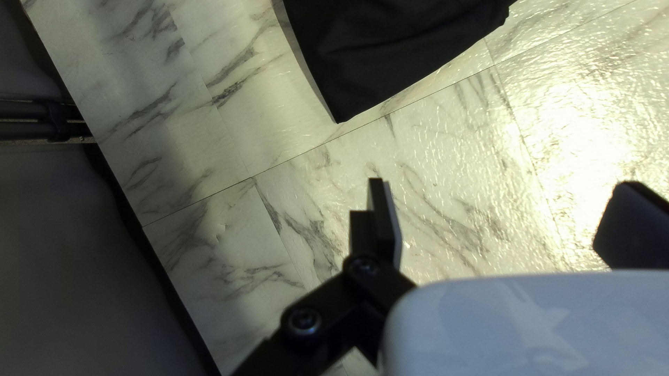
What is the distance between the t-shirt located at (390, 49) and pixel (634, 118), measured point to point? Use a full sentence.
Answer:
Pixel (634, 118) lies at a distance from the t-shirt located at (390, 49) of about 280 mm.
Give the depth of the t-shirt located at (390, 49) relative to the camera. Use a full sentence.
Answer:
From where the picture was taken, the t-shirt located at (390, 49) is about 398 mm away.
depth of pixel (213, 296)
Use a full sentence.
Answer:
The photo places pixel (213, 296) at a depth of 485 mm.
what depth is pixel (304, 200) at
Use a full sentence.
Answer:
The estimated depth of pixel (304, 200) from the camera is 460 mm.
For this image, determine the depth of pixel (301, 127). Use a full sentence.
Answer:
Pixel (301, 127) lies at roughly 447 mm from the camera.
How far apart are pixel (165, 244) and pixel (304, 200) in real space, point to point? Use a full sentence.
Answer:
A string stretched from pixel (165, 244) to pixel (304, 200) would measure 186 mm.
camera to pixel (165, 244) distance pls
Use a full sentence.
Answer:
The distance from the camera to pixel (165, 244) is 479 mm.
